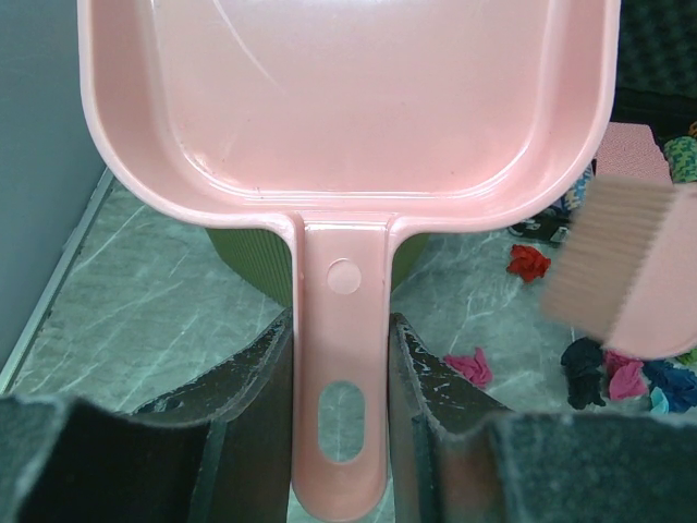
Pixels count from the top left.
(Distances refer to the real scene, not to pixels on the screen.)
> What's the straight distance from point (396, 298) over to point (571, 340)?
0.182 m
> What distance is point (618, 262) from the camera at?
0.313 m
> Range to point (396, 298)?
0.476 m
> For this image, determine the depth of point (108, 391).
0.416 m
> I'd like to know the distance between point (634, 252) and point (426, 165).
0.233 m
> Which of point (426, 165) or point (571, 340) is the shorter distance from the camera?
Point (426, 165)
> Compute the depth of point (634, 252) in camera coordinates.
0.306 m
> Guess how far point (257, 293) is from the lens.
0.469 m
